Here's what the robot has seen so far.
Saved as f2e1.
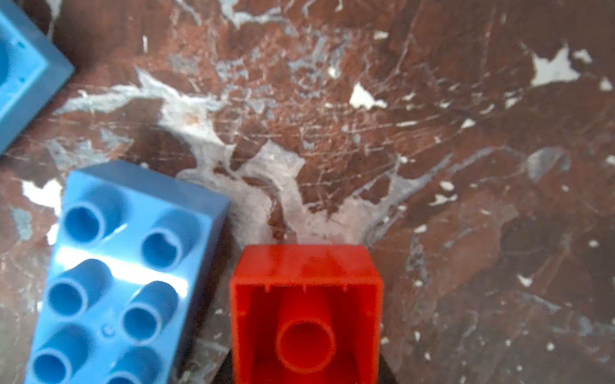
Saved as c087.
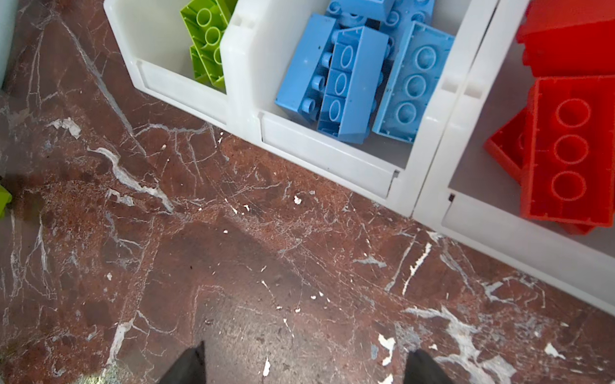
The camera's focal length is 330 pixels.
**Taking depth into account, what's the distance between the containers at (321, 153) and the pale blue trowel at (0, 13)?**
42.5 cm

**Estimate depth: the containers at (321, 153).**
20.2 cm

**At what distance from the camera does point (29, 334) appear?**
32.3 cm

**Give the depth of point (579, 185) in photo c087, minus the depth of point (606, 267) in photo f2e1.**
5.6 cm

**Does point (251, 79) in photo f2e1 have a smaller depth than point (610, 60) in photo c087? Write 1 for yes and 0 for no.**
1

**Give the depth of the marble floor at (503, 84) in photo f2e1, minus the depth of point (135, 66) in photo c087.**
-16.7 cm

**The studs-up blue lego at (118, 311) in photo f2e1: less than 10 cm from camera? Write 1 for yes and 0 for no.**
1

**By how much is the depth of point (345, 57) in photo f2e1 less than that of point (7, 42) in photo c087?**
28.6 cm

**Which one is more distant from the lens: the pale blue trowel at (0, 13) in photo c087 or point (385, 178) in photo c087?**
The pale blue trowel at (0, 13) in photo c087

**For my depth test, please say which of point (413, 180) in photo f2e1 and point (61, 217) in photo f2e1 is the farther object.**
Point (413, 180) in photo f2e1

